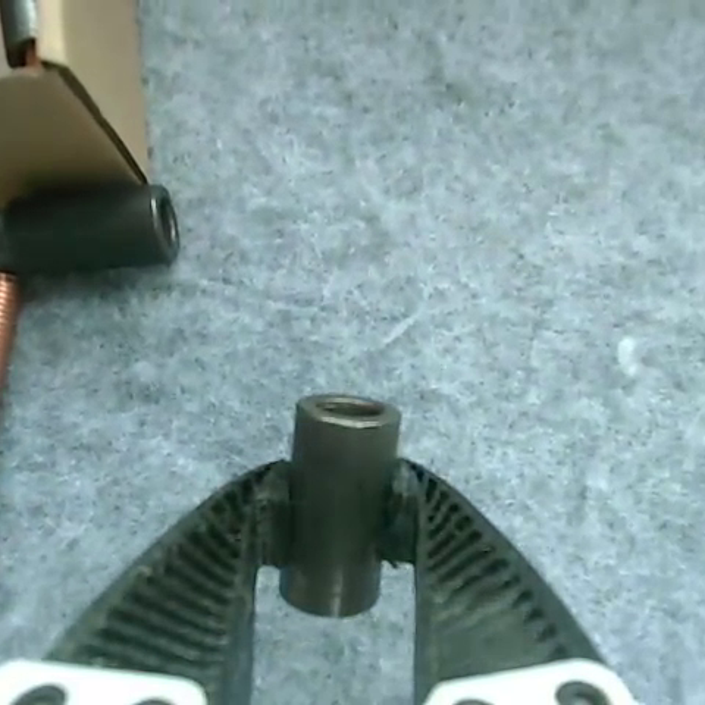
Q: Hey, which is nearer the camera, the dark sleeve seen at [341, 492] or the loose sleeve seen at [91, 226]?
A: the dark sleeve
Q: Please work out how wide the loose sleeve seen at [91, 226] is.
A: 2.0 cm
